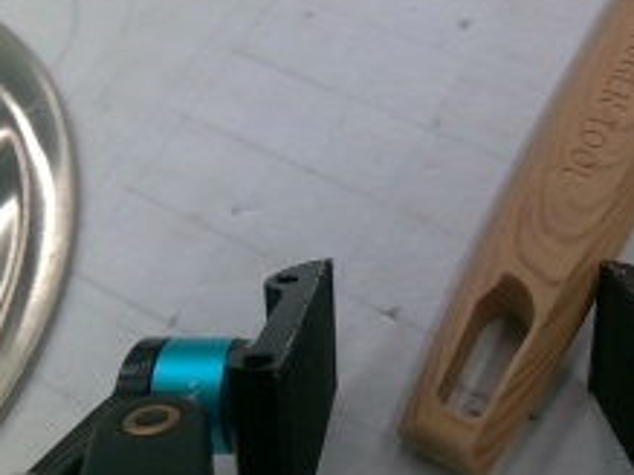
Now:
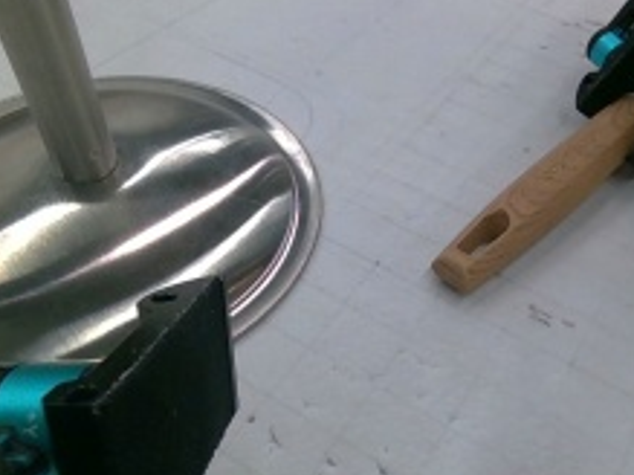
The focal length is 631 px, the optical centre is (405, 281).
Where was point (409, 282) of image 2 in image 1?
hidden
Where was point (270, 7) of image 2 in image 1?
out of view
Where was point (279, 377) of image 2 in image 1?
out of view
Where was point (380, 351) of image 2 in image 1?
out of view
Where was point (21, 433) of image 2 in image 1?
on the gripper
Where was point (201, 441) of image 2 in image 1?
on the gripper
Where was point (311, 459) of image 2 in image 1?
out of view
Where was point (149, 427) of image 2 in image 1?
on the gripper
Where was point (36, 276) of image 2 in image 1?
out of view
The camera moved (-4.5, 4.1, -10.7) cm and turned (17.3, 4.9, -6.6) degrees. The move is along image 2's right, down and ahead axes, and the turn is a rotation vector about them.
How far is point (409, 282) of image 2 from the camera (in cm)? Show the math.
Match in image 1: hidden, so can't triangulate
Depth by eye ≈ 21.0 cm
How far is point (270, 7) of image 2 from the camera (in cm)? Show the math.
Match in image 1: out of view, so can't triangulate
Depth by eye ≈ 31.0 cm
